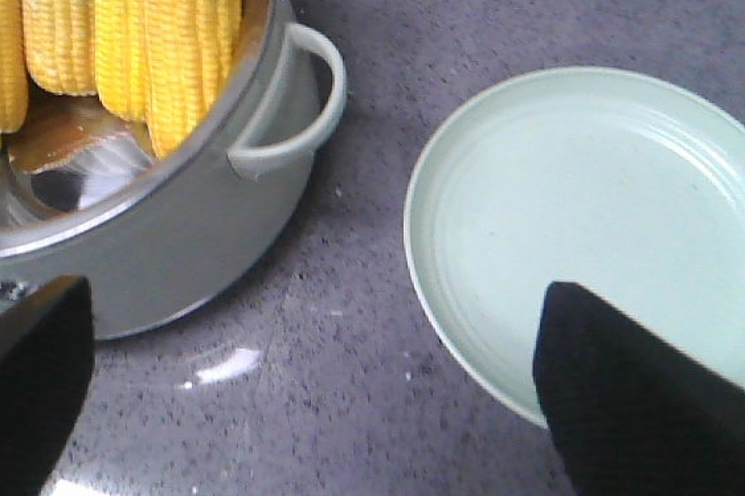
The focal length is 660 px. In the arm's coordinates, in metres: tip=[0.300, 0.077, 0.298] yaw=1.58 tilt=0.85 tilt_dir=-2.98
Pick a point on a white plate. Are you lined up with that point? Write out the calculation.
White plate: pixel (596, 177)
Spot straight below the gripper: (395, 435)
Gap right in the picture ≈ 0.116 m
Gap up in the picture ≈ 0.131 m
Picture right, in the arm's axes = (cos(yaw), sin(yaw)) = (cos(1.58), sin(1.58)) = (-0.009, 1.000)
Picture up, in the arm's axes = (-sin(yaw), cos(yaw)) = (-1.000, -0.009)
Move = gap right × picture right + gap up × picture up = 0.116 × (-0.009, 1.000) + 0.131 × (-1.000, -0.009) = (-0.132, 0.115) m
Goal = tip + move = (0.300, 0.077) + (-0.132, 0.115) = (0.168, 0.192) m
Distance to move = √((-0.132)² + 0.115²) = 0.175 m
Lined up (within 0.02 m)? 0.175 ≥ 0.02, so no
